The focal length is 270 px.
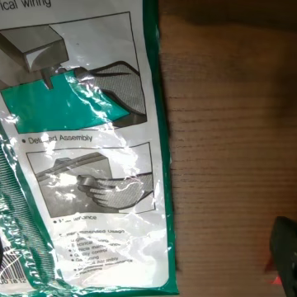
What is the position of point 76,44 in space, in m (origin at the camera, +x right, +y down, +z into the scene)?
(-0.023, -0.034, 0.085)

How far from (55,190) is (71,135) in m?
0.030

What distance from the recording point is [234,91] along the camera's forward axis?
0.372 feet

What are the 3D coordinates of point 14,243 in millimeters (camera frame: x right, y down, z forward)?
(-69, 49, 133)

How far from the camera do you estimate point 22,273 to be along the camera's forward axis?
0.146 meters

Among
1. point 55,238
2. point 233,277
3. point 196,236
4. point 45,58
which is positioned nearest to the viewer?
point 45,58

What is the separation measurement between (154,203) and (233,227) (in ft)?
0.192

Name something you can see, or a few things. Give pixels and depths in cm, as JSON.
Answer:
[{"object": "packet", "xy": [58, 141], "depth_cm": 10.3}]

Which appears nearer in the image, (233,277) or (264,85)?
(264,85)

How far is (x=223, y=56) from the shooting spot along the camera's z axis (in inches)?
4.14

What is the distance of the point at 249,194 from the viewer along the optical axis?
145 millimetres

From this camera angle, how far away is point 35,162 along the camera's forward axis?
107mm

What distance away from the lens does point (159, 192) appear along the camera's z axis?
124 millimetres

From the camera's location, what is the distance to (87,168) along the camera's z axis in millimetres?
111

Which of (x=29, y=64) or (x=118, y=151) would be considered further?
(x=118, y=151)

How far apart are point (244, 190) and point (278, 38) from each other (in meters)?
0.074

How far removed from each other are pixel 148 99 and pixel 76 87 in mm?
27

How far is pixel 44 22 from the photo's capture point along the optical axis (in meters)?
0.080
